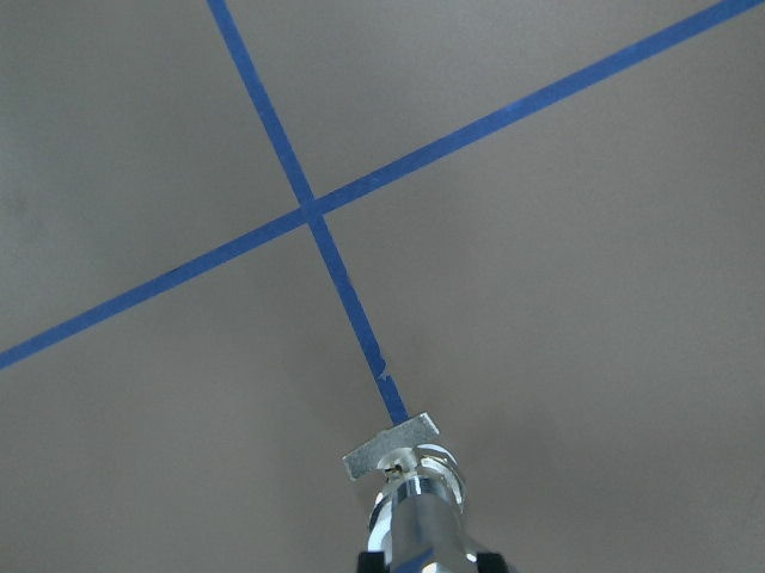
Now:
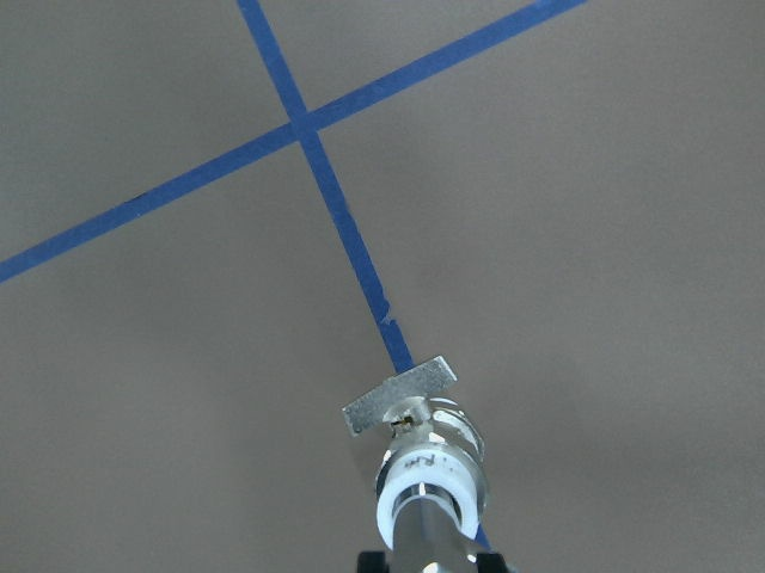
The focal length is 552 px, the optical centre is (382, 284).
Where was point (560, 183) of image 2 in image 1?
[530, 259]
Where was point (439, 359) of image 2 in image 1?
[424, 416]
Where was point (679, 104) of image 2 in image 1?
[632, 192]
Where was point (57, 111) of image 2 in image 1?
[107, 198]
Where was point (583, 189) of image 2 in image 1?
[551, 264]
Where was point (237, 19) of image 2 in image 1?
[256, 122]
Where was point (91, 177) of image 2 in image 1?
[135, 253]
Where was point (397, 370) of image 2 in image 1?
[391, 421]
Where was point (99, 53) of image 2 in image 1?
[142, 149]
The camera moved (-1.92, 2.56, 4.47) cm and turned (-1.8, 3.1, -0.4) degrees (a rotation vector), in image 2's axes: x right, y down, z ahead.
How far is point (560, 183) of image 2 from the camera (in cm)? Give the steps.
In image 1: (530, 259)
Lens distortion: small
Without the rotation = (530, 259) rotated by (1.8, -3.1, 0.4) degrees = (499, 243)
Shift in x = 499 − 560 = -61 px
Pixels from centre = 499 − 382 = 117 px
Depth = (focal length × move right − pixels from centre × move ahead) ÷ shift = (552 × (-1.92) − 117 × 4.47) ÷ (-61) = (-1059.84 − 522.99) ÷ (-61) = -1582.83 ÷ (-61) = 25.9 cm
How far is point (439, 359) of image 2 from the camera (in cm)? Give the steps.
In image 1: (424, 416)
Lens distortion: small
Without the rotation = (424, 416) rotated by (1.8, -3.1, 0.4) degrees = (393, 398)
Shift in x = 393 − 439 = -46 px
Pixels from centre = 393 − 382 = 11 px
Depth = (focal length × move right − pixels from centre × move ahead) ÷ shift = (552 × (-1.92) − 11 × 4.47) ÷ (-46) = (-1059.84 − 49.17) ÷ (-46) = -1109.01 ÷ (-46) = 24.1 cm
